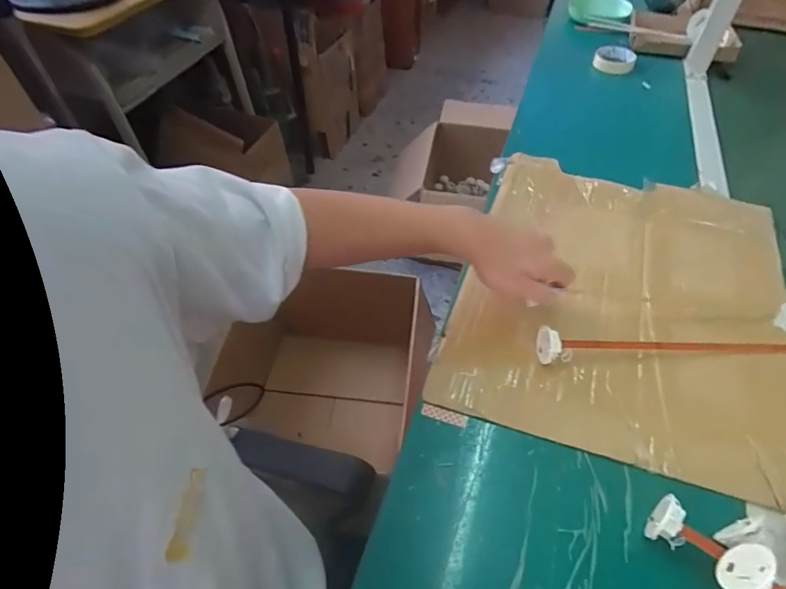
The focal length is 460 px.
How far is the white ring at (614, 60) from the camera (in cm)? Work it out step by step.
Opposite edges: (592, 60), (636, 60)
True span: about 9.0 cm
Span in pixels = 636 - 592 = 44 px
Depth = focal length * true span / span in pixels = 460 * 9.0 / 44 = 94.1 cm
